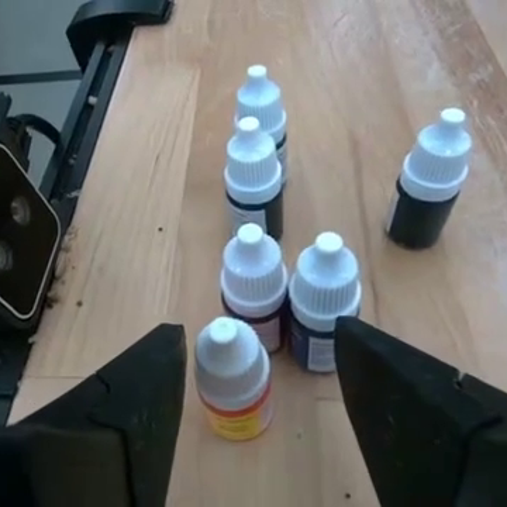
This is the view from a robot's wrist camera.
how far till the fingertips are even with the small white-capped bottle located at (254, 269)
0.2 in
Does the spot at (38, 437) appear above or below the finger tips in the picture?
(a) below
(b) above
(a)
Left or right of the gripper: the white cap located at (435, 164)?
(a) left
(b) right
(b)
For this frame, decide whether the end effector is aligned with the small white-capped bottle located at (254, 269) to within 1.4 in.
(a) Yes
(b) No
(a)
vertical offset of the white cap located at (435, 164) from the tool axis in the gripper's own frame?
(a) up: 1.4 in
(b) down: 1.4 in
(a)
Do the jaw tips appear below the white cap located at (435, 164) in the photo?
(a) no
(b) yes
(b)
